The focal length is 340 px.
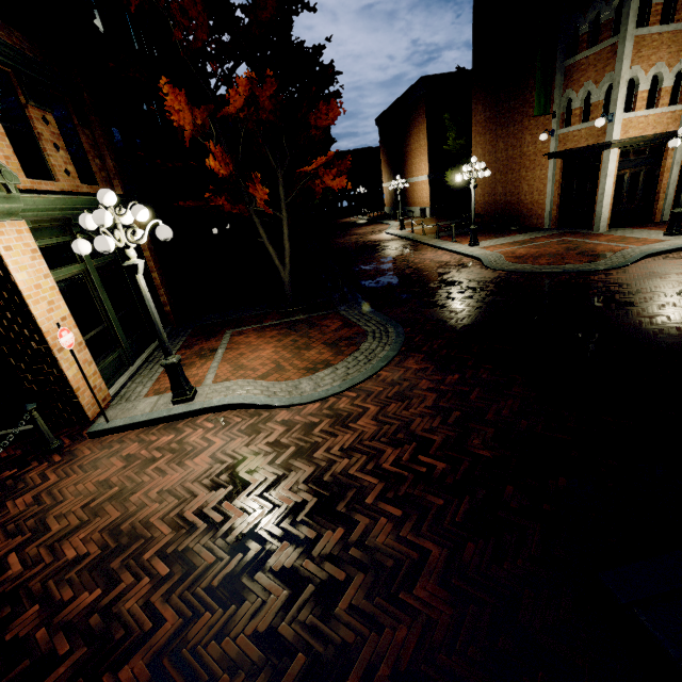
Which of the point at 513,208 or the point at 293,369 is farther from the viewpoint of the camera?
the point at 513,208

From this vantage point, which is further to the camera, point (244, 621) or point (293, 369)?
point (293, 369)

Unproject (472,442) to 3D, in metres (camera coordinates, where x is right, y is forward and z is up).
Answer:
(1.74, 4.50, -1.34)

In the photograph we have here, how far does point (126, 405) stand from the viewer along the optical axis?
6.64 m

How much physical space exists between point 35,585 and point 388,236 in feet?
79.2

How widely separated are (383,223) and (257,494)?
106 feet

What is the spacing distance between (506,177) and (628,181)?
6566 mm

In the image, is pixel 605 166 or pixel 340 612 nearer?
pixel 340 612

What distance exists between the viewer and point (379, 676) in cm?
249

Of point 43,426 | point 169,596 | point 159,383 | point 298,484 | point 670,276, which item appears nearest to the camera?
point 169,596

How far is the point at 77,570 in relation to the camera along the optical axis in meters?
3.67

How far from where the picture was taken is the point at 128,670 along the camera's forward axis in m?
2.76

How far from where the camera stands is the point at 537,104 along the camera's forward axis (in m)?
15.0

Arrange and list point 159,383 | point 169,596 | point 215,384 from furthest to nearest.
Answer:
point 159,383, point 215,384, point 169,596

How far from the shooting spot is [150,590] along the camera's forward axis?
3340mm

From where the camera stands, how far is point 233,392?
645 centimetres

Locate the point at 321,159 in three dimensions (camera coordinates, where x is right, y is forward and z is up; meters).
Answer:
(-0.51, 8.78, 4.68)

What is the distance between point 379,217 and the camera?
38781 millimetres

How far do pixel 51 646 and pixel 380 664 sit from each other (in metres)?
2.91

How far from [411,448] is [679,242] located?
12.9 meters

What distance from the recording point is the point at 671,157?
13.7 m

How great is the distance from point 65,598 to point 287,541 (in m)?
2.23

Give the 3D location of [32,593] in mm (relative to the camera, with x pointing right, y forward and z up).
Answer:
(-3177, 3512, -2595)
